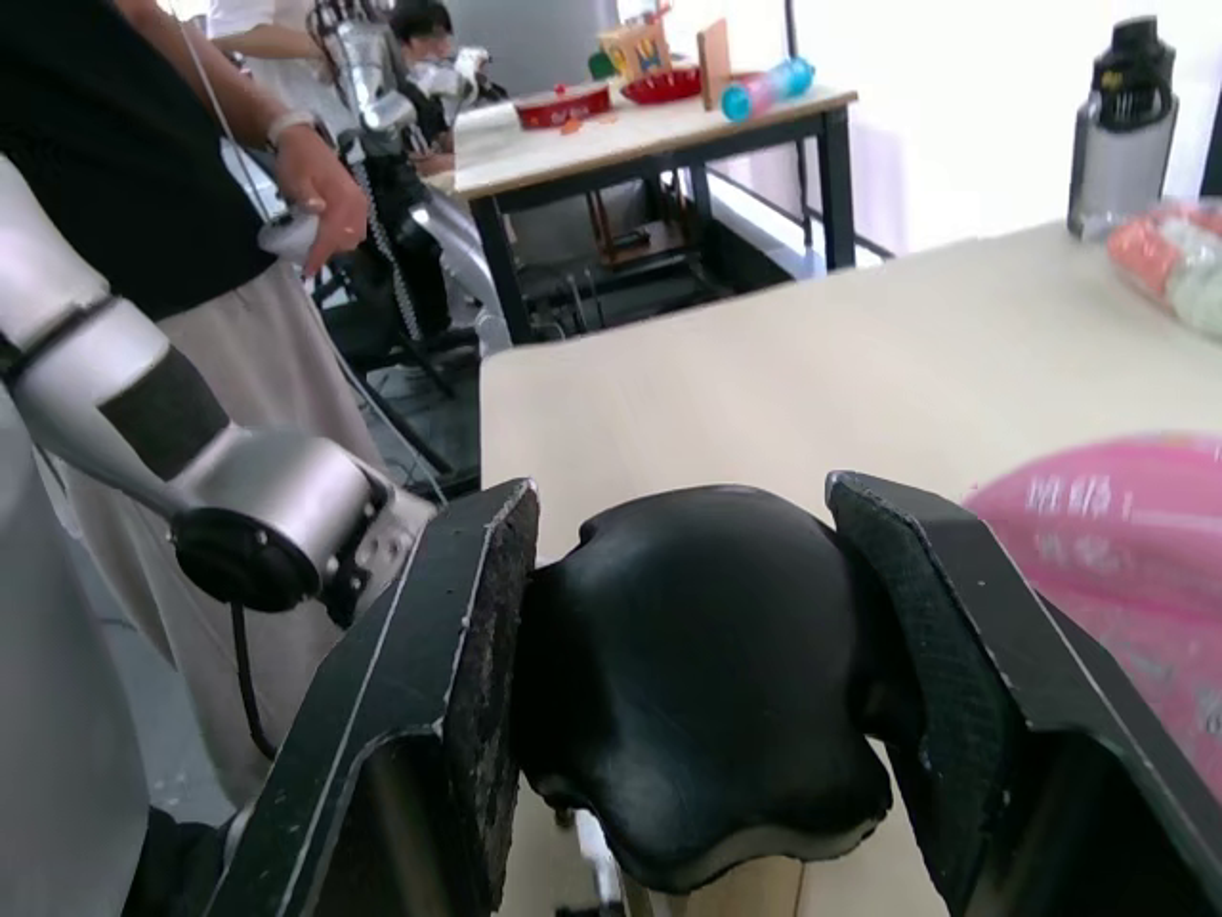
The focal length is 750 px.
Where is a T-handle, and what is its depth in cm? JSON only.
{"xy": [697, 694], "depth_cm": 7.0}
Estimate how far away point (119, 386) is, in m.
0.33
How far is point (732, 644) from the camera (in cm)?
7.2
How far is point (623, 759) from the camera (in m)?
0.07
